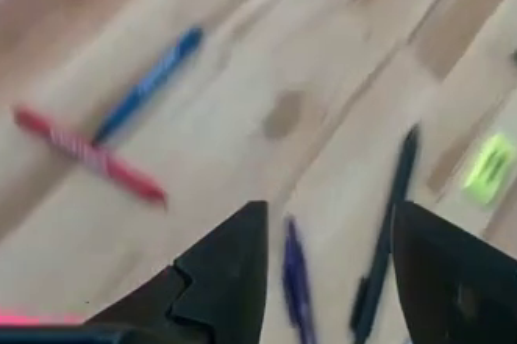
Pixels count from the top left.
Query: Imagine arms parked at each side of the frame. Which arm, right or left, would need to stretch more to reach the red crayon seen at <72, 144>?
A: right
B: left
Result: A: right
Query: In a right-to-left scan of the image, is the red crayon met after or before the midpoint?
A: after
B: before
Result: A: after
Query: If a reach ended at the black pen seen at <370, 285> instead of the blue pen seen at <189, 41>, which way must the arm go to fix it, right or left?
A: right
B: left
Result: B: left
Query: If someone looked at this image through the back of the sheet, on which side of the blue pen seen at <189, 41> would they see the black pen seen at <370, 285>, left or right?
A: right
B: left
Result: B: left
